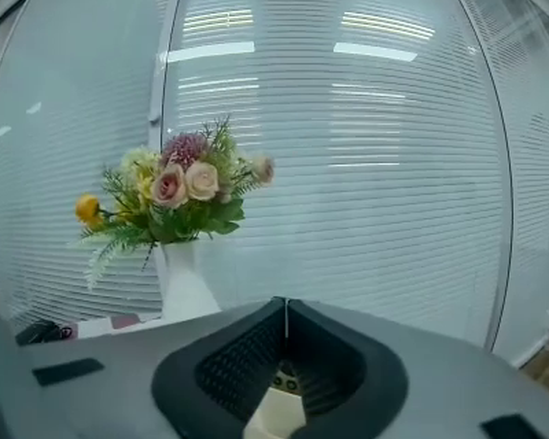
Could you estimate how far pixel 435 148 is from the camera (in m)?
0.447

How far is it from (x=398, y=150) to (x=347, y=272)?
330mm

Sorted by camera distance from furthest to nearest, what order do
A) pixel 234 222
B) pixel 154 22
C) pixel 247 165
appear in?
pixel 154 22 → pixel 234 222 → pixel 247 165

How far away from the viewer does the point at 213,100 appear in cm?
43.5

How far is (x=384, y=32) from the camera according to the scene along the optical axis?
0.413 meters

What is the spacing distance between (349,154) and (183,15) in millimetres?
616

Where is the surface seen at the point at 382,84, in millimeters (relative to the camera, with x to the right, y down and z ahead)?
(279, -349, 431)

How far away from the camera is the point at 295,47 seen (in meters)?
0.422

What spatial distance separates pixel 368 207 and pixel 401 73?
0.395 meters

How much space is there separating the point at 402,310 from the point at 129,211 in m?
0.650

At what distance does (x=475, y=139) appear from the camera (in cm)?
44.2

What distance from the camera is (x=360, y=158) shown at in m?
0.450

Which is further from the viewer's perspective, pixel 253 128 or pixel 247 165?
pixel 253 128

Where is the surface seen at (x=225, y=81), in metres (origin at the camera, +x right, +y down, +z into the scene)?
(-0.123, -0.328, 0.431)

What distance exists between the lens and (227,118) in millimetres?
439

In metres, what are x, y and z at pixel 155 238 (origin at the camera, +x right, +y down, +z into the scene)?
(-0.158, 0.027, 0.261)

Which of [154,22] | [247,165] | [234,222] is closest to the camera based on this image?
[247,165]

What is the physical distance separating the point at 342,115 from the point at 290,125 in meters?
0.130

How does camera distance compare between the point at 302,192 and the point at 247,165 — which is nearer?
the point at 247,165

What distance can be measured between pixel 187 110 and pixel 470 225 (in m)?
0.837

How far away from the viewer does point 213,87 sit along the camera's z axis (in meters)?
0.432

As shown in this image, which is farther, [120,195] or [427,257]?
[427,257]

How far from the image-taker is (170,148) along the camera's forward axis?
0.224 meters
